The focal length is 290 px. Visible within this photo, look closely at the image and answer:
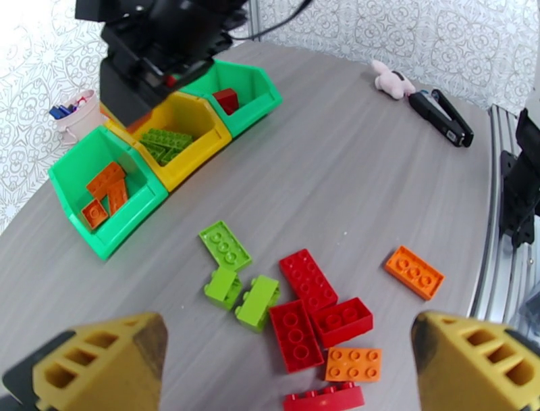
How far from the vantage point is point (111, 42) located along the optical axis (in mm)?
130

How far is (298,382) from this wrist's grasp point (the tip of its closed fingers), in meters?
0.171

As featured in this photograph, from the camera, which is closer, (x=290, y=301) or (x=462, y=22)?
(x=290, y=301)

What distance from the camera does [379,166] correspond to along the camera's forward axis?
1.247ft

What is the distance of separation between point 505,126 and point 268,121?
51.6cm

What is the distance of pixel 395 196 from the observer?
1.129 ft

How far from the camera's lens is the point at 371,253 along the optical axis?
295mm

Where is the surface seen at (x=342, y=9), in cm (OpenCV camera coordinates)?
(15.6, -48.8, 60.1)

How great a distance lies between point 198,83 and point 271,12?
0.429 meters

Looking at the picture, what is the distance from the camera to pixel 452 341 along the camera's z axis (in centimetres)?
6.4

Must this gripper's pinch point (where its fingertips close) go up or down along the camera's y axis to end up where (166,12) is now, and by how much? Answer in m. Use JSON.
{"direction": "up", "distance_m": 0.159}

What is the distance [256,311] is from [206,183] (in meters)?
0.203

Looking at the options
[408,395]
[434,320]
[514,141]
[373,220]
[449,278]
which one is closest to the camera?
[434,320]

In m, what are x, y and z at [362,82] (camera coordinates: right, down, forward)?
(0.167, -0.239, 0.543)

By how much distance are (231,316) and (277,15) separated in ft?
2.623

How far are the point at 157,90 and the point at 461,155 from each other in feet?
1.446

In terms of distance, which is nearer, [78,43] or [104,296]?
[104,296]

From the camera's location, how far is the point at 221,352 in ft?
0.764

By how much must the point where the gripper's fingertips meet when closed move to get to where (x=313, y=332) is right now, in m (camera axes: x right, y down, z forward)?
(0.024, 0.070, 0.133)

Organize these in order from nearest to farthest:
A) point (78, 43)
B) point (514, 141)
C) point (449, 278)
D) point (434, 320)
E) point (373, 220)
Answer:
point (434, 320) → point (449, 278) → point (373, 220) → point (78, 43) → point (514, 141)

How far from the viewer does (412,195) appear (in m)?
0.344

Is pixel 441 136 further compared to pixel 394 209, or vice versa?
pixel 441 136

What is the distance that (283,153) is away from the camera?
0.404 meters

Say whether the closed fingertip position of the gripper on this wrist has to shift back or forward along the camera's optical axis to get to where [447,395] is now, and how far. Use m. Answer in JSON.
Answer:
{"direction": "back", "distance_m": 0.033}

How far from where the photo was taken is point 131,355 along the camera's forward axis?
2.59 inches

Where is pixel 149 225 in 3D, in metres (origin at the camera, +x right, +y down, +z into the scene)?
(-0.172, 0.037, 0.332)

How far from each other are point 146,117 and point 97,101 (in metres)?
0.320
